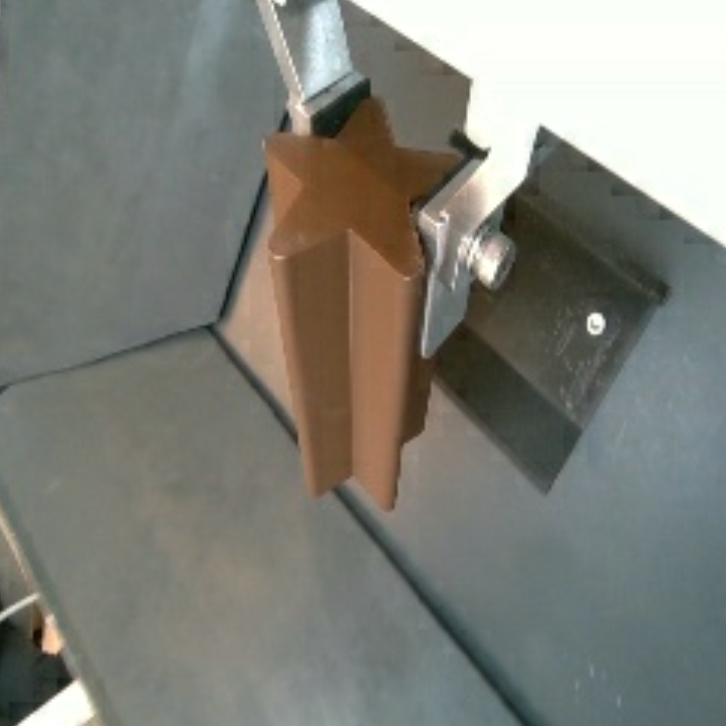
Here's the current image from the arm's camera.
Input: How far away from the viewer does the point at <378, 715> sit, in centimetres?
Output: The point at <378, 715> sits about 32.3cm away.
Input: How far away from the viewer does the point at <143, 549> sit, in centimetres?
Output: The point at <143, 549> sits about 37.5cm away.
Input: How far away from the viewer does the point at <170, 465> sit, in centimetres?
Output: The point at <170, 465> sits about 40.2cm away.
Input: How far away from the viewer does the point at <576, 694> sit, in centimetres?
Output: The point at <576, 694> sits about 30.7cm away.
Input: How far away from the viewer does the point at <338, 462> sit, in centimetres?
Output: The point at <338, 462> sits about 16.3cm away.
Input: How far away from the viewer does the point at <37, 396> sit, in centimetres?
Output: The point at <37, 396> sits about 44.0cm away.
